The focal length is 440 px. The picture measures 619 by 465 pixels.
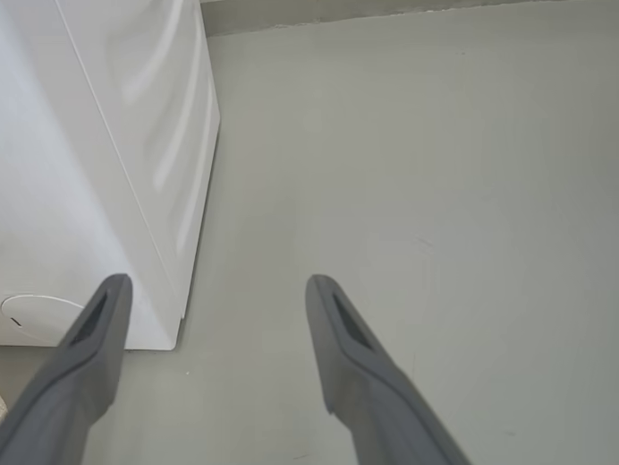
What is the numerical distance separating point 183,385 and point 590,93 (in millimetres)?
651

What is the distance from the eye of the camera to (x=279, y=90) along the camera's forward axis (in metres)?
0.719

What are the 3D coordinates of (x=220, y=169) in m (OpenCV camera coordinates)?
(-0.123, -0.088, 0.600)

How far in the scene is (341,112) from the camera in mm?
676

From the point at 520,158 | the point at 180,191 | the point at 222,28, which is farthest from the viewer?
the point at 222,28

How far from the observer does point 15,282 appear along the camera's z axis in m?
0.318

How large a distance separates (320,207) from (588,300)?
10.66 inches

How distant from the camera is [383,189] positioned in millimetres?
574

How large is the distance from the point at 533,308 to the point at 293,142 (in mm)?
345

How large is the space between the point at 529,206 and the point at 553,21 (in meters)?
0.433

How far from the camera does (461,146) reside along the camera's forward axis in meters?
0.617

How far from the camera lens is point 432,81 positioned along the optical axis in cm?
71.4

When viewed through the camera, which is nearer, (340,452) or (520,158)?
(340,452)

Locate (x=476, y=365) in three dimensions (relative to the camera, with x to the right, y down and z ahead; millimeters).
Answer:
(141, 116, 431)

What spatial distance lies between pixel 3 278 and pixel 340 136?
46.9cm

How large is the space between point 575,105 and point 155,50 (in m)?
0.564

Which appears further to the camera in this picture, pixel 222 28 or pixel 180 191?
pixel 222 28

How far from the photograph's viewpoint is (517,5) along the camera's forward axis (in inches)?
33.19

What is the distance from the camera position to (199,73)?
0.516m

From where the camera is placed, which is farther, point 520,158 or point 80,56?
point 520,158

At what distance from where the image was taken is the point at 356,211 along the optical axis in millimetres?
551

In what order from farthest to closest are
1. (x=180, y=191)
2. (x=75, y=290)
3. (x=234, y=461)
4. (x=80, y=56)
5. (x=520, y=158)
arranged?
(x=520, y=158), (x=180, y=191), (x=234, y=461), (x=75, y=290), (x=80, y=56)

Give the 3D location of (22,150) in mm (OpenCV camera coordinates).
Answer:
(-159, -46, 216)
